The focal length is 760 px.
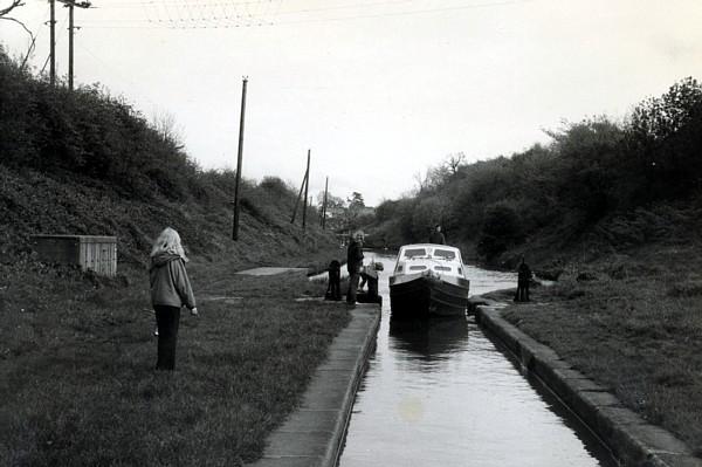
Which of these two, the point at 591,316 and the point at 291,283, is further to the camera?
the point at 291,283

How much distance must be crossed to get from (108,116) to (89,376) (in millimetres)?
22314

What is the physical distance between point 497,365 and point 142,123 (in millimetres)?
25074

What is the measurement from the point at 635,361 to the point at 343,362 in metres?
3.96

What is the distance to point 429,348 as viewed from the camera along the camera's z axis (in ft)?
46.9

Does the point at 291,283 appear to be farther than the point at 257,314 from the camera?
Yes

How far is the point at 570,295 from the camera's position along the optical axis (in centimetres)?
2084

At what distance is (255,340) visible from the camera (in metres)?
11.3

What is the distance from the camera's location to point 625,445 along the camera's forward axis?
6.91m

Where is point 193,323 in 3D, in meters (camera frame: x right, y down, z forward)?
(-2.67, 1.53, 12.96)

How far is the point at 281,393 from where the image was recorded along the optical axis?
25.9 feet

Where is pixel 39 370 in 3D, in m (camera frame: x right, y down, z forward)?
(-3.48, 1.53, 8.53)

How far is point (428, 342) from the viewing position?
1517 cm

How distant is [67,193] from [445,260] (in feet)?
36.1

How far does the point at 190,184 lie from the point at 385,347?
99.6ft

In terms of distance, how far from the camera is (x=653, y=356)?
10.5 meters

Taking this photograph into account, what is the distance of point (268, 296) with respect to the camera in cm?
1911

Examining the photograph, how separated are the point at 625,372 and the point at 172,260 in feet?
18.7

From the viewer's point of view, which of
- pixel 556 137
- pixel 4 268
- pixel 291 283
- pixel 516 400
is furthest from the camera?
pixel 556 137

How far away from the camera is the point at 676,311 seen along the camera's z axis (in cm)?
1471

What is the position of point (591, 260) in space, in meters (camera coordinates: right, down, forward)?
(11.14, 1.25, 35.41)

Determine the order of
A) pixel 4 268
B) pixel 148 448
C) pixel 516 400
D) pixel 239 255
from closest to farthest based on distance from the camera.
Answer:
pixel 148 448 < pixel 516 400 < pixel 4 268 < pixel 239 255

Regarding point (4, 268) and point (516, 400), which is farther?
point (4, 268)
